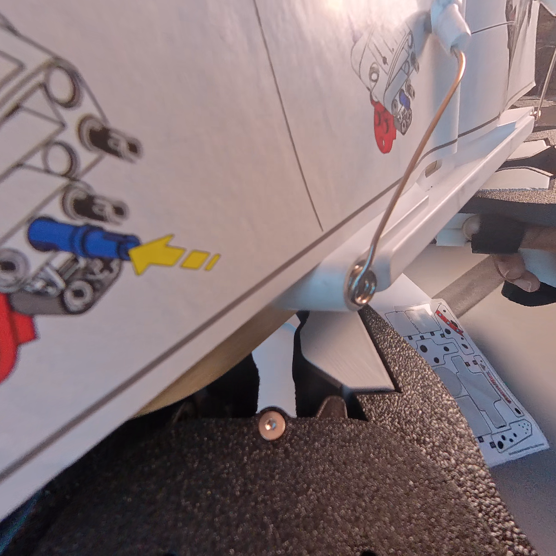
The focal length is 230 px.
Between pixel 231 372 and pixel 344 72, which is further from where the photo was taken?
pixel 231 372

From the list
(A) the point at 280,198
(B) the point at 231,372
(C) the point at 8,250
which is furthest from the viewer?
(B) the point at 231,372

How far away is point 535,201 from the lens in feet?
0.412

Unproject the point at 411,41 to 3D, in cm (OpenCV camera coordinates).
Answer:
(3.9, -6.9, 6.8)

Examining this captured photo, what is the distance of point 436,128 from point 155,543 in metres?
0.135

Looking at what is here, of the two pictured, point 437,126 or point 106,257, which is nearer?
point 106,257

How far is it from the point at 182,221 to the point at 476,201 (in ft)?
0.590

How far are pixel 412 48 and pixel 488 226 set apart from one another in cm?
13.1

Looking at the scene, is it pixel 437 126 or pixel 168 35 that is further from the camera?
pixel 437 126

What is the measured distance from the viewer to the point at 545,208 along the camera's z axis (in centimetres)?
12.4

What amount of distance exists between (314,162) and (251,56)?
0.071 feet

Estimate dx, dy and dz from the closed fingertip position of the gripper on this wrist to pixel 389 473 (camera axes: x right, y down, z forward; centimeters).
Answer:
(2.2, 5.2, -10.7)

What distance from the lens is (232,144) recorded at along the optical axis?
41mm

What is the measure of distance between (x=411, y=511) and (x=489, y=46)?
0.167 metres

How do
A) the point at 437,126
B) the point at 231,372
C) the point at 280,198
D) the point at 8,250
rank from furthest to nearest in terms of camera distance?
the point at 231,372
the point at 437,126
the point at 280,198
the point at 8,250

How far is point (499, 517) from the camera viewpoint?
4.4 centimetres

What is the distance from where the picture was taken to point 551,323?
0.804 ft

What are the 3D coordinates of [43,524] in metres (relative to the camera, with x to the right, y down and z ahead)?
(-0.042, 0.044, 0.042)

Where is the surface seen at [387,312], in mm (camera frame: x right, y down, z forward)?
(42, 13, 90)

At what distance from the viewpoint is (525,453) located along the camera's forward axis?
0.571ft

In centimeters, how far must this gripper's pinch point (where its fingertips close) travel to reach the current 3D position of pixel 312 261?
9.7

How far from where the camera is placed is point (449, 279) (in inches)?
11.03

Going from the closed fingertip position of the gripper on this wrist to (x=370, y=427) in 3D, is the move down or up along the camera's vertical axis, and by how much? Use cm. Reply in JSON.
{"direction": "down", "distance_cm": 4.9}

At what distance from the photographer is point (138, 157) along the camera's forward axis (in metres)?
0.033

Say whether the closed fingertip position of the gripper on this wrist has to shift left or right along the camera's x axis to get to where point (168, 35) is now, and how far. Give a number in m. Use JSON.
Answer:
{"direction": "left", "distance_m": 0.016}

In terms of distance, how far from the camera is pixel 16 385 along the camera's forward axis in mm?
30
